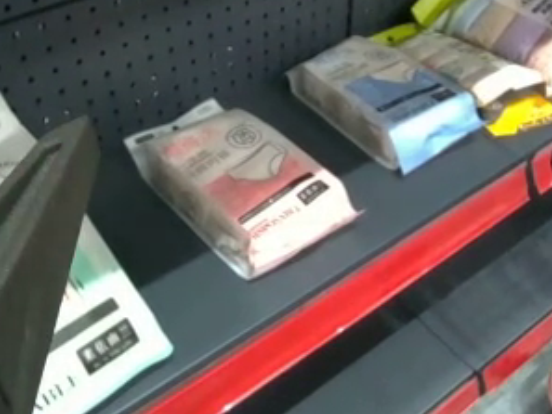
**Question:** Which lies at a shorter distance from the camera: pixel 452,58 or pixel 445,221?
**Answer:** Pixel 445,221.

**Question:** Kindly provide the distance between pixel 387,62 and pixel 445,221. (in metres)
**Answer:** 0.208 metres.

**Question:** Find the difference in distance from the camera, pixel 264,409 versus pixel 132,411. (in metres)
**Answer:** 0.411 metres.

**Question:** If I'm looking through this camera, how far away is pixel 456,104? (in metres)
**Answer:** 0.637 metres.

**Question:** How far apart, point to point, are pixel 452,58 and pixel 132,411? (in metres)
**Answer:** 0.512 metres.

